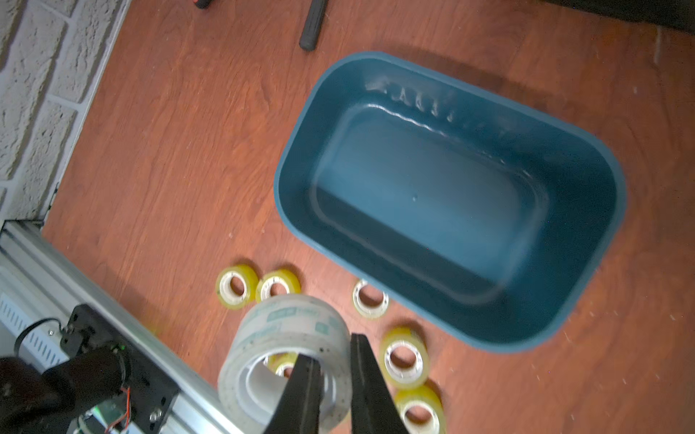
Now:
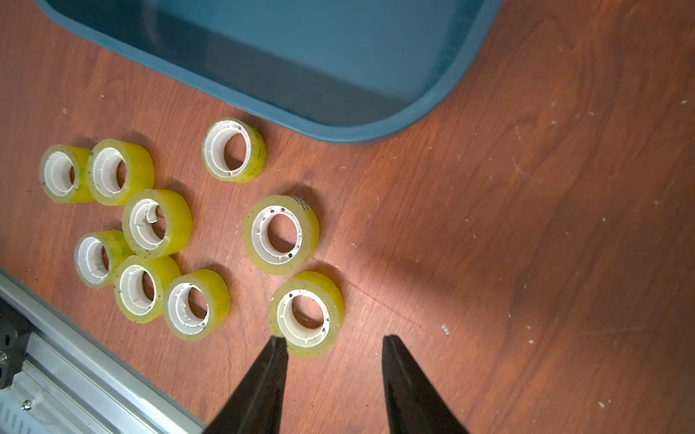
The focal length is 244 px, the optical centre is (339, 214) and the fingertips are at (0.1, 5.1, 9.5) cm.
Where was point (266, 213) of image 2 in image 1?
[394, 344]
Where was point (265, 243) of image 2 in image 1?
[391, 362]
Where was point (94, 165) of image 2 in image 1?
[262, 287]
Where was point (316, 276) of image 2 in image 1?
[425, 390]
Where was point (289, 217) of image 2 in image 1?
[409, 348]
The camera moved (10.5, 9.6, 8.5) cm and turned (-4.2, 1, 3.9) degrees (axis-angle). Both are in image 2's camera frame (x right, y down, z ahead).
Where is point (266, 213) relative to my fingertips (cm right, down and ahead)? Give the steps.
Match in image 1: (394, 344)
Lens distortion: small
Without the rotation = (394, 344) rotated by (4.2, -1, -3.9) degrees = (396, 318)
Shift in x = 396 - 266 = 130 px
Pixels from centre = 396 - 339 = 57 px
Depth = (focal length * move right - pixels from centre * move ahead) / shift = (244 * 10.5 - 57 * 8.5) / 130 = (2562 - 484.5) / 130 = 2077.5 / 130 = 16.0 cm
Right of the camera = (x - centre x) * depth / focal length = (266 - 339) * 16.0 / 244 = -4.8 cm
Down from the camera = (y - centre y) * depth / focal length = (213 - 214) * 16.0 / 244 = -0.1 cm
Offset = (right, down, depth) - fingertips = (-4.8, -0.1, 16.0) - (0.1, 5.1, 9.5) = (-4.9, -5.2, 6.5) cm
Is that point where the fingertips would close? no
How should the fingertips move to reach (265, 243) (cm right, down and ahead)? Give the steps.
Match in image 1: (391, 362)
Lens distortion: small
Without the rotation = (391, 362) rotated by (4.2, -1, -3.9) degrees = (394, 335)
Shift in x = 394 - 265 = 129 px
Pixels from centre = 394 - 339 = 55 px
Depth = (focal length * move right - pixels from centre * move ahead) / shift = (244 * 10.5 - 55 * 8.5) / 129 = (2562 - 467.5) / 129 = 2094.5 / 129 = 16.2 cm
Right of the camera = (x - centre x) * depth / focal length = (265 - 339) * 16.2 / 244 = -4.9 cm
Down from the camera = (y - centre y) * depth / focal length = (243 - 214) * 16.2 / 244 = 1.9 cm
Offset = (right, down, depth) - fingertips = (-4.9, 1.9, 16.2) - (0.1, 5.1, 9.5) = (-5.0, -3.2, 6.7) cm
Is that point where the fingertips would close? no
